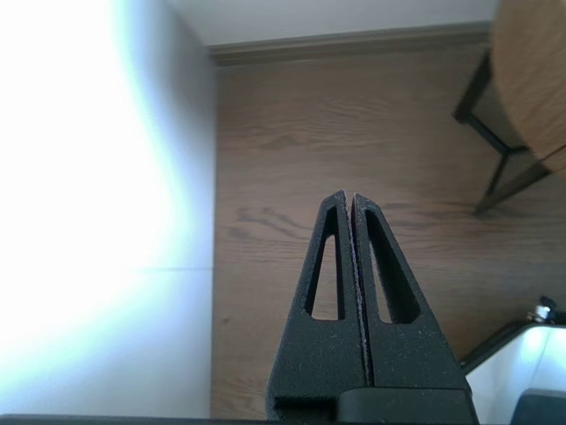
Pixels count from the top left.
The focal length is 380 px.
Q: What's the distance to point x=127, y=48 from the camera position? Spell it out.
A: Sixty-three centimetres
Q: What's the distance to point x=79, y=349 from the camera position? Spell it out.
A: Fifty centimetres
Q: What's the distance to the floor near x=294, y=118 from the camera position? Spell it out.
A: Ninety-two centimetres
